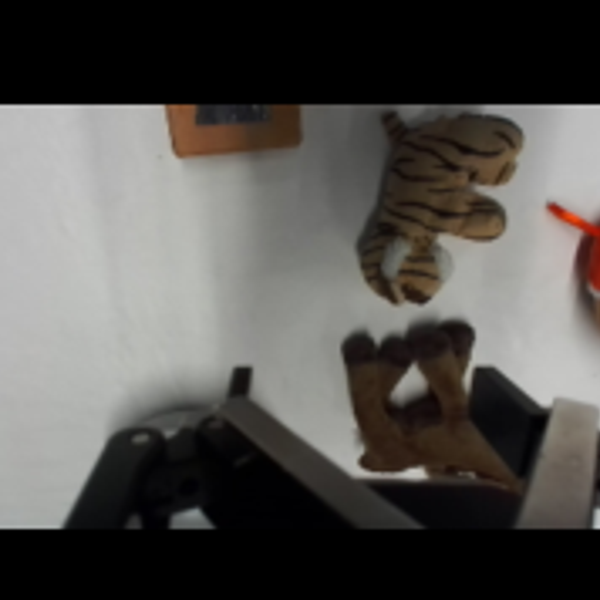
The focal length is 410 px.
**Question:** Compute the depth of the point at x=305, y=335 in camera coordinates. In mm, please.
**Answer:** 372 millimetres.

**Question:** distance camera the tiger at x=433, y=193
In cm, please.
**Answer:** 28.4 centimetres.

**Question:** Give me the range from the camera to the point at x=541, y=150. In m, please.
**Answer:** 0.331 metres.

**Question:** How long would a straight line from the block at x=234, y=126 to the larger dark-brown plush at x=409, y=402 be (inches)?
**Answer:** 11.2 inches.

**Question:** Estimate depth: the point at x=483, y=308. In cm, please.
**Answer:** 37.1 centimetres.

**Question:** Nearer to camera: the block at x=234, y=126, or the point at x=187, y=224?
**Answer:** The block at x=234, y=126.

